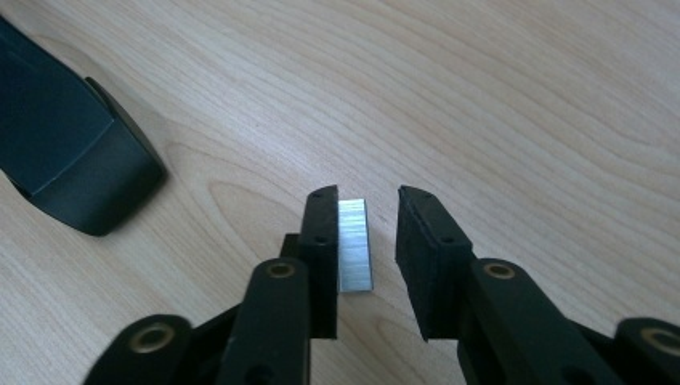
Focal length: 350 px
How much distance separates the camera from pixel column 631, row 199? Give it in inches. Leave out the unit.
6

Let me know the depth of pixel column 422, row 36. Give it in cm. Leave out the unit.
17

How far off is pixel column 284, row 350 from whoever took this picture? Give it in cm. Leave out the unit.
5

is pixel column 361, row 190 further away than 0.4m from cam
No

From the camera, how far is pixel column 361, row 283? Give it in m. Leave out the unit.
0.13

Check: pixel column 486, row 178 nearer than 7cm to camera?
No

